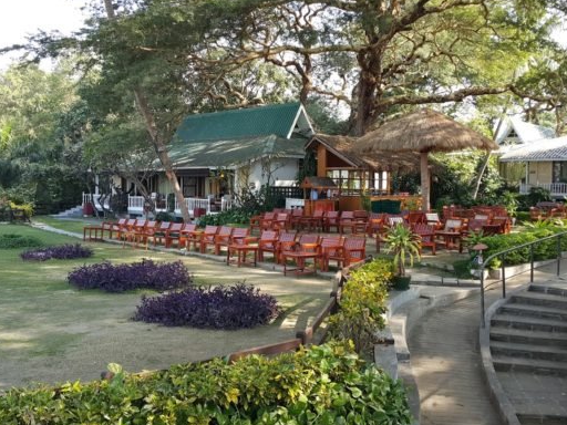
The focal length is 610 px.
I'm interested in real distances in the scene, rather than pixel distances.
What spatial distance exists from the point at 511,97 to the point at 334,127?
37.1ft

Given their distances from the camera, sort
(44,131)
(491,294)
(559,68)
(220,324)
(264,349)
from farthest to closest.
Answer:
(44,131) → (559,68) → (491,294) → (220,324) → (264,349)

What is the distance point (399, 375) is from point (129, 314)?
5.64 meters

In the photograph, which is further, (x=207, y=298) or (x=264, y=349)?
(x=207, y=298)

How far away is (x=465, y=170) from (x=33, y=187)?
26.1 meters

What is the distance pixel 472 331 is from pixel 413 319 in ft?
3.21

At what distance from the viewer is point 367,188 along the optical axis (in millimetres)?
28520

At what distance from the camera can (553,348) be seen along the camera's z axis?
948cm

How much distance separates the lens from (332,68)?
3693cm

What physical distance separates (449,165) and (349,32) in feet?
28.7

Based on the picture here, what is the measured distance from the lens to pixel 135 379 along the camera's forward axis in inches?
163

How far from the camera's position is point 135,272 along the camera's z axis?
42.2 ft

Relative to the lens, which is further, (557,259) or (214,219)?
(214,219)

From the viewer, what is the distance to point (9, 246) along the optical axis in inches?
811

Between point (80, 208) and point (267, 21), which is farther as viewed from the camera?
point (80, 208)

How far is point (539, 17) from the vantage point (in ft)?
67.0

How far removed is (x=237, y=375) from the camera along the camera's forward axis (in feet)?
13.5

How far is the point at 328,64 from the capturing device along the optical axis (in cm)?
3659

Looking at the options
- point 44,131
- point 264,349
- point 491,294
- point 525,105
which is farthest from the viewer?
point 44,131

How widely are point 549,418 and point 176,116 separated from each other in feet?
60.7

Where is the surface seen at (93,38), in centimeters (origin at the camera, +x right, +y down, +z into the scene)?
(-573, -526, 1860)

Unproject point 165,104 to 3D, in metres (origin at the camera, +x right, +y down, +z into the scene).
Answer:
(-4.37, -4.00, 22.81)

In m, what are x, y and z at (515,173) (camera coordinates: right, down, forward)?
(15.20, -2.58, 39.80)
